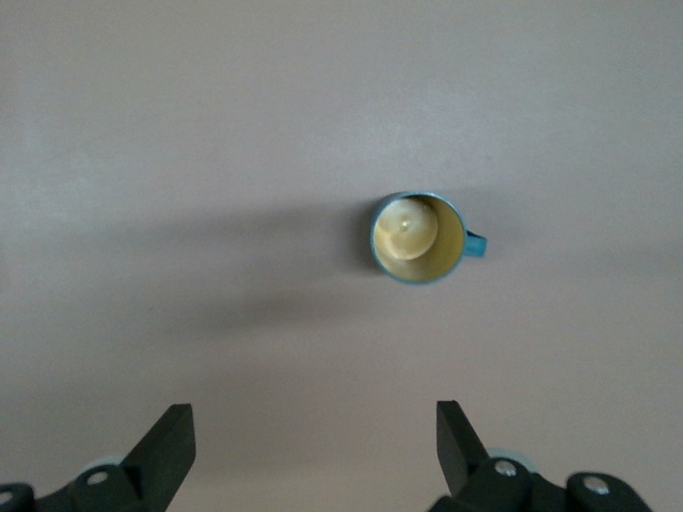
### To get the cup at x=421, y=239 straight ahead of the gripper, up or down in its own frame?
Up.

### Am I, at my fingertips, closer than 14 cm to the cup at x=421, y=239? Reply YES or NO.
NO.

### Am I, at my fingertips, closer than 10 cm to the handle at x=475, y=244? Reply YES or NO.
NO.

